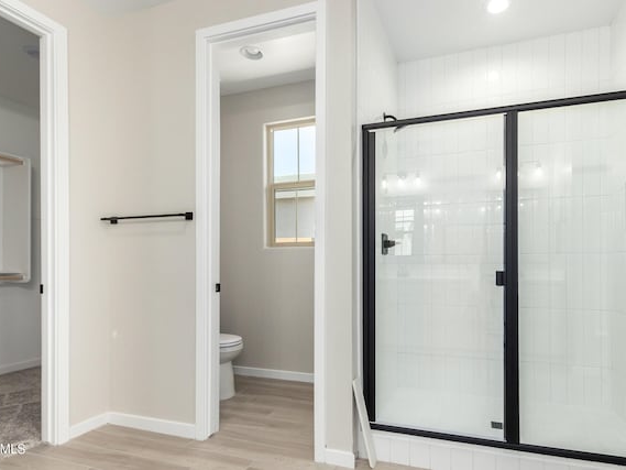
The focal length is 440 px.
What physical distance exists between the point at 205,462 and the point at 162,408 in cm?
54

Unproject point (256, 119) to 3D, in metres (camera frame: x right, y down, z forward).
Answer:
(-0.51, -1.05, 4.01)

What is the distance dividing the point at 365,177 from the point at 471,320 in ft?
3.06

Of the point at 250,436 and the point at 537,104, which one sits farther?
the point at 250,436

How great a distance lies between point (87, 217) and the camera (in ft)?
8.67

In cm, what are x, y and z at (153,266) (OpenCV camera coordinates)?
(-96, 19, 266)

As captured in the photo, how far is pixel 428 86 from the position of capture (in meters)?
3.46

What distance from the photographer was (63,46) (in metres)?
2.47

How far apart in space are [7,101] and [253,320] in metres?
3.13

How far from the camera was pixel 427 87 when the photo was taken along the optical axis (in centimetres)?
346

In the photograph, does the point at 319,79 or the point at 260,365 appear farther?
the point at 260,365

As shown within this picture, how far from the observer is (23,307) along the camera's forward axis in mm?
4226

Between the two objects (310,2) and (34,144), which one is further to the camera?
(34,144)

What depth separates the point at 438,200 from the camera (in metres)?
2.39

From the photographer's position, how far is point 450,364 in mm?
2362

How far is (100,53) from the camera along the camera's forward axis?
2.73 metres

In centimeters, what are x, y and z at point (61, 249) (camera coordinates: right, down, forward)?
(-141, 8, 245)

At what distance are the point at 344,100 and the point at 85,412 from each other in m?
2.31

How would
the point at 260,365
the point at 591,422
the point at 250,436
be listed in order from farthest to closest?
the point at 260,365
the point at 250,436
the point at 591,422

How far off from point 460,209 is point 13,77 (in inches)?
148

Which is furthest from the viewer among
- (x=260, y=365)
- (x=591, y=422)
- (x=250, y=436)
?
(x=260, y=365)

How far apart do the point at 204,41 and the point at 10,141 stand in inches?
109

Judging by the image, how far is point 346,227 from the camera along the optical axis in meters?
2.27
